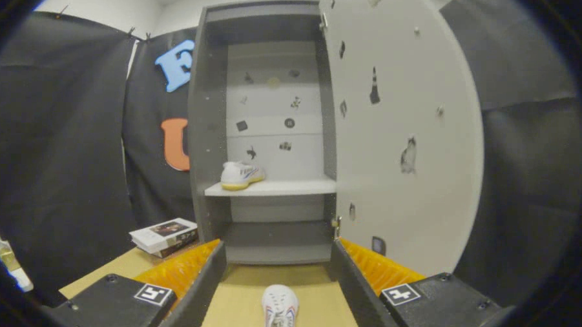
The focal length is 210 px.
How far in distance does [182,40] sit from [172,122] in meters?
0.620

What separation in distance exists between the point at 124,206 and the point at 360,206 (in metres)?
1.157

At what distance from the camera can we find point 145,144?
0.893 meters

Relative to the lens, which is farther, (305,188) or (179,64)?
(179,64)

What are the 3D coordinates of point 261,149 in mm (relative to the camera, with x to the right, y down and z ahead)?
(-107, -59, 745)

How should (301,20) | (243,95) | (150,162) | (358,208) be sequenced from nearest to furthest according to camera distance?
(358,208)
(301,20)
(243,95)
(150,162)

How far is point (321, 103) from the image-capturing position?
0.736 metres

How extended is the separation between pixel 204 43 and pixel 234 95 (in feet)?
0.925

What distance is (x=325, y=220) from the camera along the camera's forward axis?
748 mm

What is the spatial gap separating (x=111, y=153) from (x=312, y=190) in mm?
1041

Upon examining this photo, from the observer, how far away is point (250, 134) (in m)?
0.740

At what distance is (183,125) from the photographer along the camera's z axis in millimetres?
916

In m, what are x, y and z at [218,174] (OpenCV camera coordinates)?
(-0.228, 0.041, 0.632)

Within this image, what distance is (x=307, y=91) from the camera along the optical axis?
0.737m

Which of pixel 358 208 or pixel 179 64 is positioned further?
pixel 179 64

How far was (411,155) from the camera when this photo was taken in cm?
21.1

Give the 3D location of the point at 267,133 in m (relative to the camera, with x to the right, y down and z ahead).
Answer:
(-0.083, -0.126, 0.742)

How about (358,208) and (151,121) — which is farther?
(151,121)

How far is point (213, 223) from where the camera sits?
563 mm

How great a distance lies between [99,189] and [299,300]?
1057 mm

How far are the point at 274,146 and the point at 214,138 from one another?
22.7 cm

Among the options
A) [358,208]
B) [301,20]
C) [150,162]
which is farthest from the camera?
[150,162]

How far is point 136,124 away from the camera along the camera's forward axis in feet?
2.910
